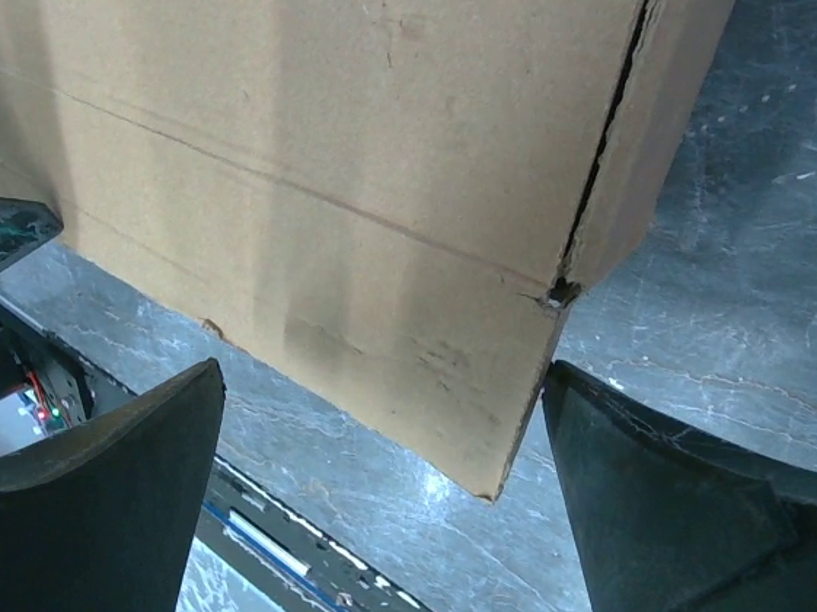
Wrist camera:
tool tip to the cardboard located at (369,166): 2 in
